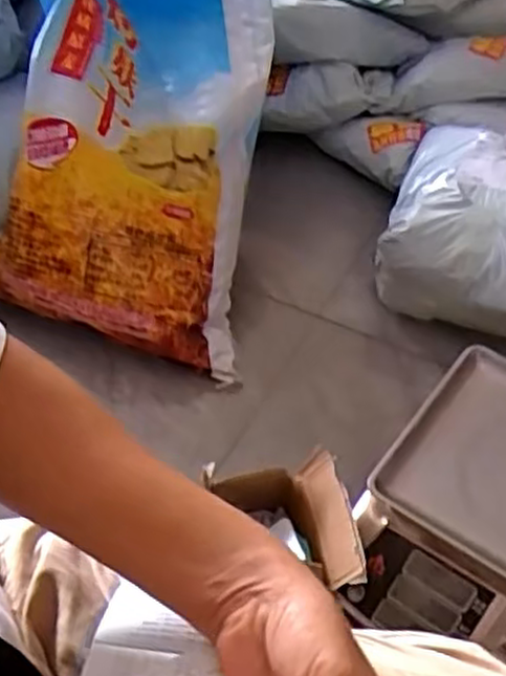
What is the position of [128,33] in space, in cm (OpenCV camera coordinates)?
(-16.6, -40.4, 104.1)

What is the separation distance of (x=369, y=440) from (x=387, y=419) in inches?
1.43

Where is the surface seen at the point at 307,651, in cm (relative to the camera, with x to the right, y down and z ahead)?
(2.3, 13.3, 32.3)

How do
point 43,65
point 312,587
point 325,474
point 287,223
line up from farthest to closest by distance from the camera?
point 287,223 → point 43,65 → point 325,474 → point 312,587

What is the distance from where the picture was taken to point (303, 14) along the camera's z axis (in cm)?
127.5

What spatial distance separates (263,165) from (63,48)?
1.231ft

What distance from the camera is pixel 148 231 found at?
95.1cm

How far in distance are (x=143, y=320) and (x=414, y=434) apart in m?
0.37

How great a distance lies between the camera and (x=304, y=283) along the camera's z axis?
3.756ft

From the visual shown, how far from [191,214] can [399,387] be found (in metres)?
0.36

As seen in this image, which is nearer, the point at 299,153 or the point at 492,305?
the point at 492,305

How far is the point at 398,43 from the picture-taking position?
4.230ft

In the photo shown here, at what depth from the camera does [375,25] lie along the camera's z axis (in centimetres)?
128.2

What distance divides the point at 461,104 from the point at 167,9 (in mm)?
461

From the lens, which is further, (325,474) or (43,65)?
(43,65)

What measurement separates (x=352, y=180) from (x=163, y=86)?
357 mm

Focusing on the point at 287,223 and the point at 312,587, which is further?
the point at 287,223

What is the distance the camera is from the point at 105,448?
383 millimetres

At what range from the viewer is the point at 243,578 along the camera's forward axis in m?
0.36

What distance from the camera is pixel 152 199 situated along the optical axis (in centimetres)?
95.7

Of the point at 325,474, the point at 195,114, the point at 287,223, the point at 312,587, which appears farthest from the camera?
the point at 287,223

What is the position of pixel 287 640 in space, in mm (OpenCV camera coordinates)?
(15, 131, 331)

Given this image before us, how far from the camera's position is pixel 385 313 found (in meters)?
1.10
